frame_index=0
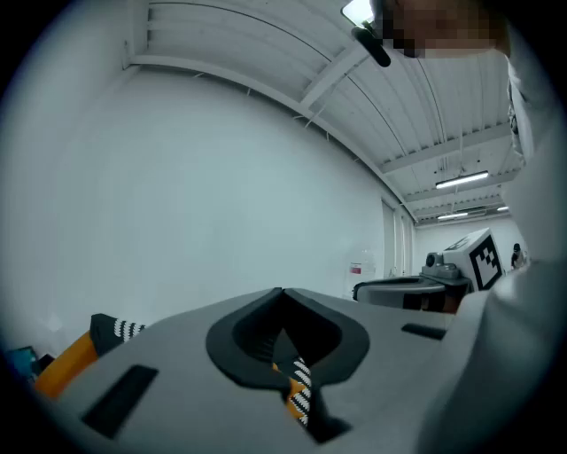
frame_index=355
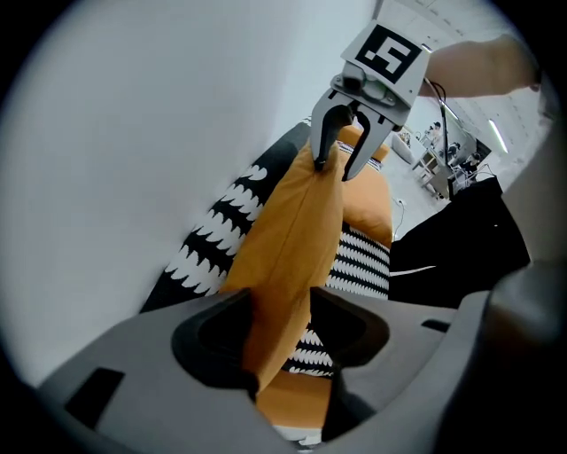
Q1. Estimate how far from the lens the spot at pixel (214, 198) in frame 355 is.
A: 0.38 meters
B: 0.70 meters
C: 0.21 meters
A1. C: 0.21 meters

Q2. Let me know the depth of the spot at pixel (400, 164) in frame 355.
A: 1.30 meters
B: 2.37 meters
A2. B: 2.37 meters

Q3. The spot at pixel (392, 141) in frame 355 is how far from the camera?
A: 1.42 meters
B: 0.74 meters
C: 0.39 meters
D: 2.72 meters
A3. D: 2.72 meters

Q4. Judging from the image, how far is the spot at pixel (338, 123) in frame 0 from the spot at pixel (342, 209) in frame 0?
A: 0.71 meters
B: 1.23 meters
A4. B: 1.23 meters

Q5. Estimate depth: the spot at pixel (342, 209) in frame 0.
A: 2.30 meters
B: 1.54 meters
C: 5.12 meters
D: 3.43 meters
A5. B: 1.54 meters

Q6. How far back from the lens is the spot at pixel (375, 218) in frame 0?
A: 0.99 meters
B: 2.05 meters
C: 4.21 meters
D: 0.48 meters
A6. B: 2.05 meters

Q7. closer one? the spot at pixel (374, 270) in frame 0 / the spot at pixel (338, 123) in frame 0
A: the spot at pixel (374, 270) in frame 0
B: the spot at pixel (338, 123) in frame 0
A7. A: the spot at pixel (374, 270) in frame 0

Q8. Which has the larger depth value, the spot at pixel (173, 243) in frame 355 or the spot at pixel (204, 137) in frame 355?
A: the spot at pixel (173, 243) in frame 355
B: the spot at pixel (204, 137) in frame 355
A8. A: the spot at pixel (173, 243) in frame 355

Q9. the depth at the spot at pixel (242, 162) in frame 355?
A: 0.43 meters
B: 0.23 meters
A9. B: 0.23 meters

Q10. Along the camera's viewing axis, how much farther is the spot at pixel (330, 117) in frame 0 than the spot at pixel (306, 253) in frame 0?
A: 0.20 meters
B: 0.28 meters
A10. B: 0.28 meters

